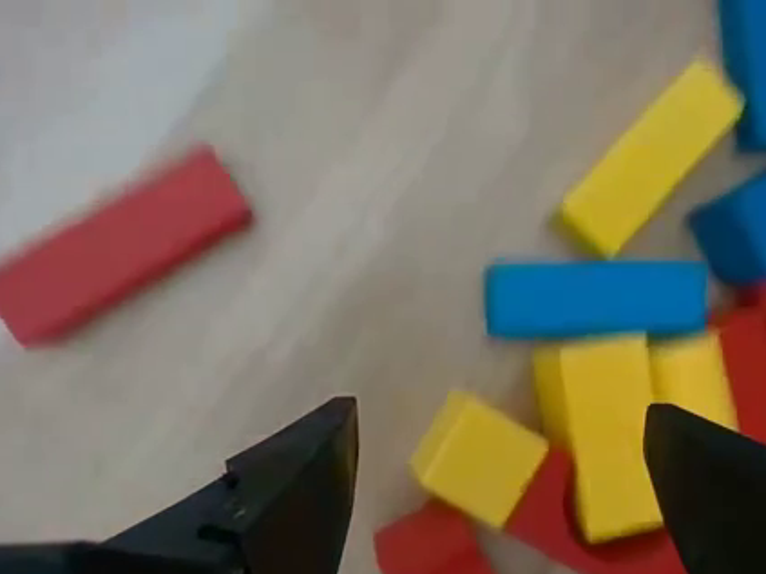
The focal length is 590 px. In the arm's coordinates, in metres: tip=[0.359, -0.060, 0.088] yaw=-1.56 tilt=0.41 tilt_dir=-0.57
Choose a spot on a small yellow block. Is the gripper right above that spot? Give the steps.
Small yellow block: pixel (482, 459)
Where the gripper would land: (419, 385)
Offset right in the picture: about 0.013 m
Offset up in the picture: about -0.019 m
Picture right, in the arm's axes = (cos(yaw), sin(yaw)) = (cos(-1.56), sin(-1.56)) = (0.011, -1.000)
Picture up, in the arm's axes = (-sin(yaw), cos(yaw)) = (1.000, 0.011)
Move = offset right * picture right + offset up * picture up = 0.013 * (0.011, -1.000) + (-0.019) * (1.000, 0.011) = (-0.019, -0.013) m
New position = tip + move = (0.359, -0.060) + (-0.019, -0.013) = (0.340, -0.073) m
Distance to move = sqrt((-0.019)^2 + (-0.013)^2) = 0.023 m
Lined up (within 0.02 m)? 0.023 >= 0.02, so no
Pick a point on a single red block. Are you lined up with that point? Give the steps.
Single red block: pixel (113, 245)
Where the gripper would land: (419, 385)
Offset right in the picture: about -0.092 m
Offset up in the picture: about 0.045 m
Picture right, in the arm's axes = (cos(yaw), sin(yaw)) = (cos(-1.56), sin(-1.56)) = (0.011, -1.000)
Picture up, in the arm's axes = (-sin(yaw), cos(yaw)) = (1.000, 0.011)
Move = offset right * picture right + offset up * picture up = -0.092 * (0.011, -1.000) + 0.045 * (1.000, 0.011) = (0.044, 0.092) m
New position = tip + move = (0.359, -0.060) + (0.044, 0.092) = (0.403, 0.032) m
Distance to move = sqrt(0.044^2 + 0.092^2) = 0.102 m
Lined up (within 0.02 m)? 0.102 >= 0.02, so no
